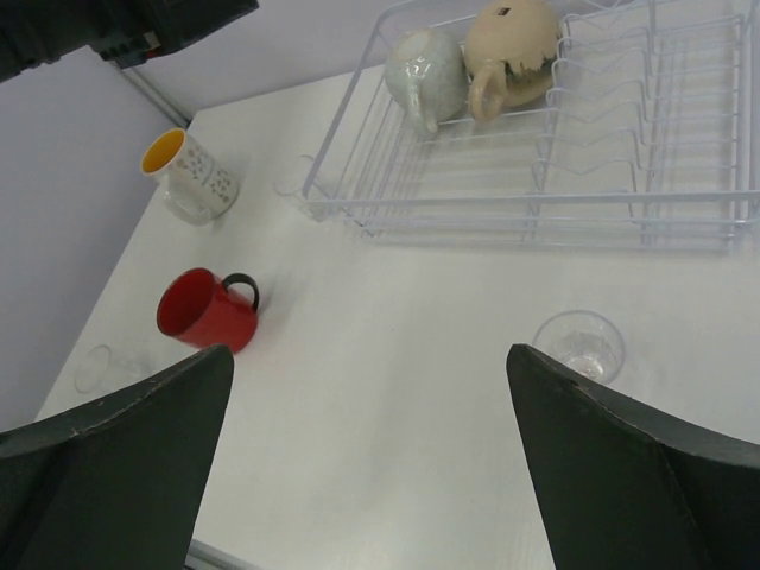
Operator: Scrolling through this picture from its upper end, which of the red mug at [207, 314] or the tan mug at [513, 36] do you come across first? Format: JSON
Robot: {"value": "the tan mug"}
Operator: Which way should the wrist shift in the image, left or right, to go from hovering above the red mug at [207, 314] to hovering above the tan mug at [513, 36]? Format: JSON
Robot: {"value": "right"}
Operator: Which side of the red mug at [207, 314] needs a block so the tan mug at [513, 36] can't slide sideways into it, left or right, from the camera's view? Format: JSON
Robot: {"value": "right"}
